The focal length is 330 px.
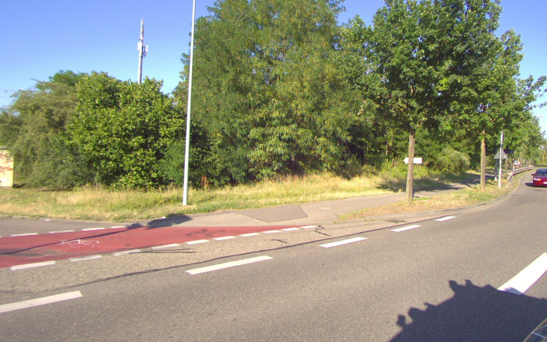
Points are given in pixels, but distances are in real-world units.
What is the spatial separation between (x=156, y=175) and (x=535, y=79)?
20637 millimetres

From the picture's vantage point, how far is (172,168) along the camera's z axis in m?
14.5

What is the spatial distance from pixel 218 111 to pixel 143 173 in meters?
5.92

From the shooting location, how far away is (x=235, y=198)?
46.7ft

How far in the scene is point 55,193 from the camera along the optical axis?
14.7 m

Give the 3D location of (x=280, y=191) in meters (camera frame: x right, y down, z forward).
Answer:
(0.36, 0.93, 15.97)

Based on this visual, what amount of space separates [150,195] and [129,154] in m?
2.44

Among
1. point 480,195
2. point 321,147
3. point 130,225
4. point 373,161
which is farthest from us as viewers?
point 373,161

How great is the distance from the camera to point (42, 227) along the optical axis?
8.73m

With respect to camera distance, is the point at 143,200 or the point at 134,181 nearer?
the point at 143,200

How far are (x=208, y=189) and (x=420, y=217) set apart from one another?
10.2m

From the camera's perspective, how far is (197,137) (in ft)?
60.5

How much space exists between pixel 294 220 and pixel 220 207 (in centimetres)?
319

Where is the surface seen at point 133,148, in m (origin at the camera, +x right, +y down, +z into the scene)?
(-6.45, -0.98, 15.31)

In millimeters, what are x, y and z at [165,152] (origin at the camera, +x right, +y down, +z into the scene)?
(-5093, -814, 15731)

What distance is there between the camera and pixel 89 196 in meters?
12.6

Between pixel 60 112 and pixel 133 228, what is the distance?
1011 centimetres

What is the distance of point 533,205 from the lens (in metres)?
14.6

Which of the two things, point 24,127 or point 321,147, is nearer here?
point 24,127

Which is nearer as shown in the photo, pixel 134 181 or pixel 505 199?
pixel 134 181

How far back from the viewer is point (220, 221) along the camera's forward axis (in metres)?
10.1

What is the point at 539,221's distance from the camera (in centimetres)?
1015

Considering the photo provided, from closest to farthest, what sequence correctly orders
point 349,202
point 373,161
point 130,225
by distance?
point 130,225 < point 349,202 < point 373,161
